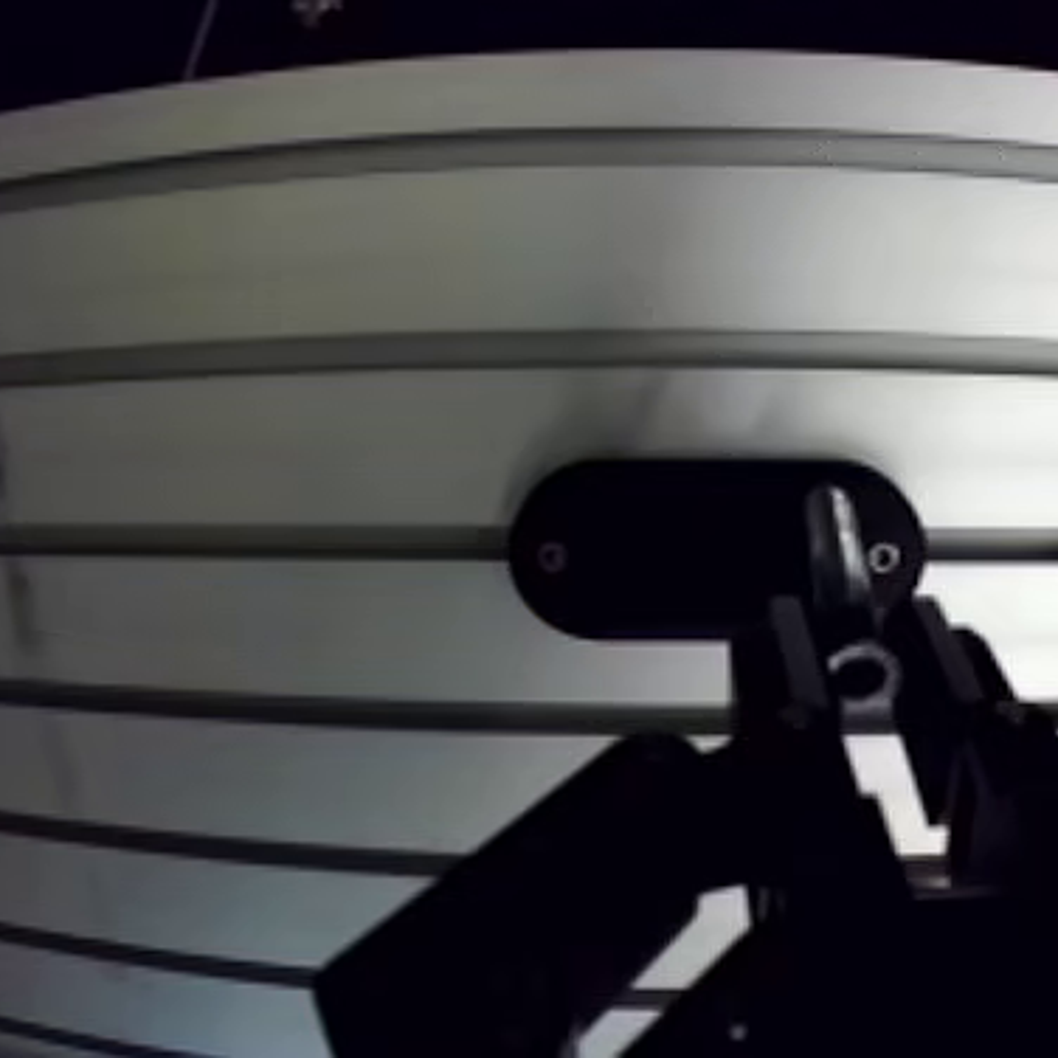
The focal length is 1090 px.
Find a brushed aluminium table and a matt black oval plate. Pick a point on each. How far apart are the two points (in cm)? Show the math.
Brushed aluminium table: at (322, 251), depth ~ 25.5 cm
Matt black oval plate: at (659, 541), depth ~ 25.8 cm
Difference across the image ~ 11.2 cm
Depth difference = 25.8 - 25.5 = 0.3 cm
Distance = sqrt(difference across the image**2 + depth difference**2) = sqrt(11.2**2 + 0.3**2) = 11.2 cm
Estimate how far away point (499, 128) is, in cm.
24.6
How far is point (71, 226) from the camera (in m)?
0.252
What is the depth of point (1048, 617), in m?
0.282
